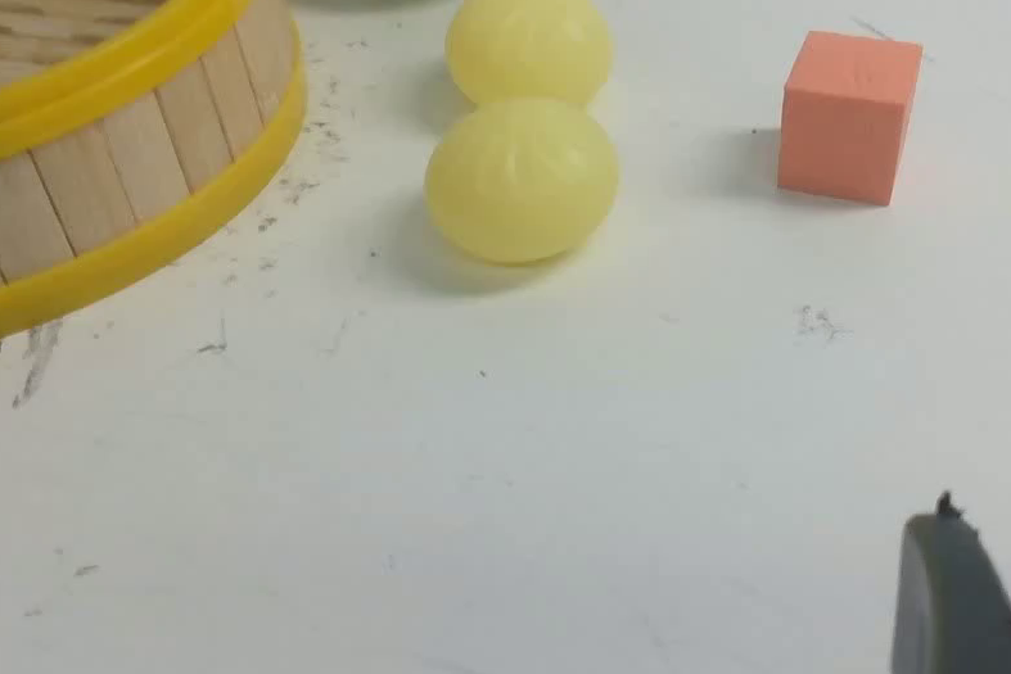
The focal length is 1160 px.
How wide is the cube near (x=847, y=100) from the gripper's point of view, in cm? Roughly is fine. 4
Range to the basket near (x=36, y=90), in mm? 293
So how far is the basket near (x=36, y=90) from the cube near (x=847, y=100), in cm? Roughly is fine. 22
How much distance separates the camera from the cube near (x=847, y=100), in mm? 334
